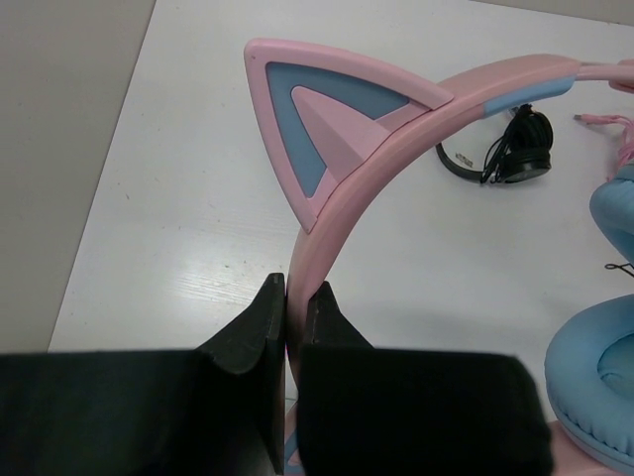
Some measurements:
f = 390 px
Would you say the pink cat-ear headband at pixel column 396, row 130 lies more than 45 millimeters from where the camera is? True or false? true
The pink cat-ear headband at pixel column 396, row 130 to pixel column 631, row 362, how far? 150 millimeters
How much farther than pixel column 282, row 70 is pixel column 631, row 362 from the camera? 63 millimeters
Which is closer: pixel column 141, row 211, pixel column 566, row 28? pixel column 141, row 211
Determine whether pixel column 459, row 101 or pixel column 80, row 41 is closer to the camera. pixel column 459, row 101
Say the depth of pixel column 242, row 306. 541 millimeters
